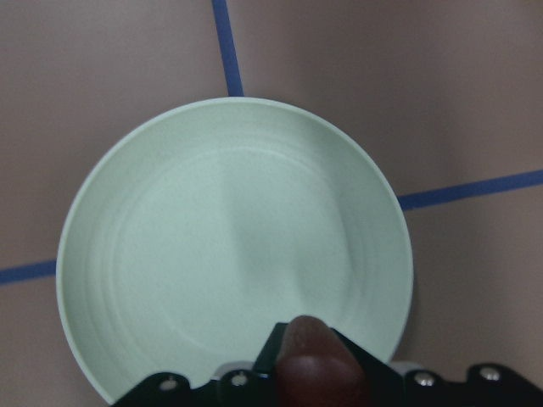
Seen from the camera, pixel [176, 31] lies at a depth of 10.4 in.
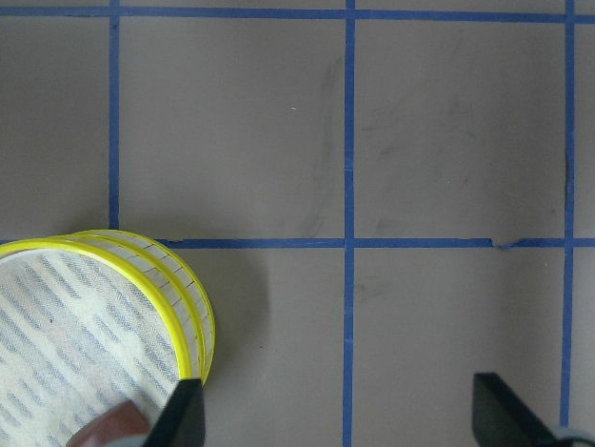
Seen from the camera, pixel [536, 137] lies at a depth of 18.2 in.
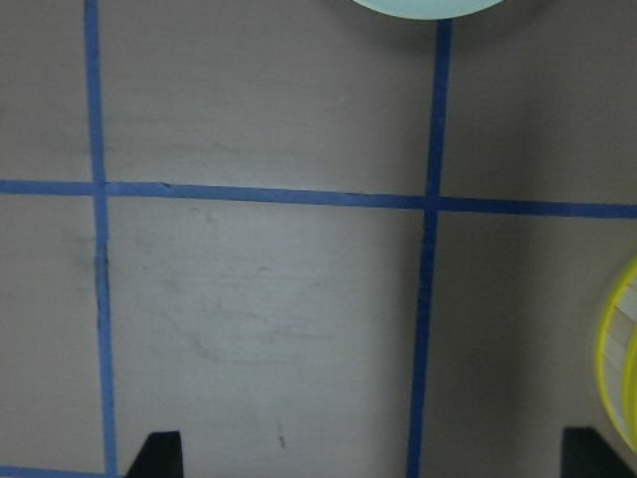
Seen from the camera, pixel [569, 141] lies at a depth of 16.7 in.
